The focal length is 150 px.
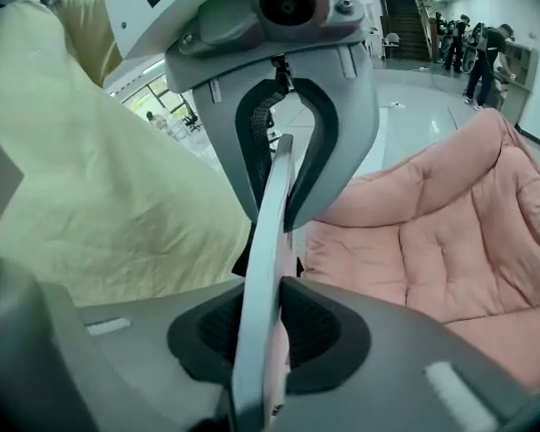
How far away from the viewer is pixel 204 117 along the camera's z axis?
94 millimetres

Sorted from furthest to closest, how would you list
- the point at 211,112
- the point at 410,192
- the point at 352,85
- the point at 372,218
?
1. the point at 372,218
2. the point at 410,192
3. the point at 211,112
4. the point at 352,85

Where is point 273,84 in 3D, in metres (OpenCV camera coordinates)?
(0.002, -0.086, 0.079)

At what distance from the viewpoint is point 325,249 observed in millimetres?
565

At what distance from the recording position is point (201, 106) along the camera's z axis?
9.0cm

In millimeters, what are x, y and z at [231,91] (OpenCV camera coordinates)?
(-26, -84, 83)

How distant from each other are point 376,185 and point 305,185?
481 millimetres

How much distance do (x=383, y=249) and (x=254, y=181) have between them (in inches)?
22.25

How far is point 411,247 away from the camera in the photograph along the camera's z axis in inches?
15.70

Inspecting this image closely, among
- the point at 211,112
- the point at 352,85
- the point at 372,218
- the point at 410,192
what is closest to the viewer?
the point at 352,85

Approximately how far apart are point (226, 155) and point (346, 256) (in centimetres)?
55.0

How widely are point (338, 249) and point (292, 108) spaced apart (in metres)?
3.05

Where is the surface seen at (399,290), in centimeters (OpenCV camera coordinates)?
(41.9, 25.2, 38.5)

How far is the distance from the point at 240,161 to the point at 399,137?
6.864 ft

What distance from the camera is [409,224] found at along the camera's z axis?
1.424 ft

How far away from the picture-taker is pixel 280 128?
7.574 ft

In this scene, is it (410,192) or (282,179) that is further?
(410,192)

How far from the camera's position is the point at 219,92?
0.08m

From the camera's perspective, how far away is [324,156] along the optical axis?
9.4 cm

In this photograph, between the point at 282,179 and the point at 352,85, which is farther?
the point at 282,179

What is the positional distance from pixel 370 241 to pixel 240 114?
58.6 centimetres

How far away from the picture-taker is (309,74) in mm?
68
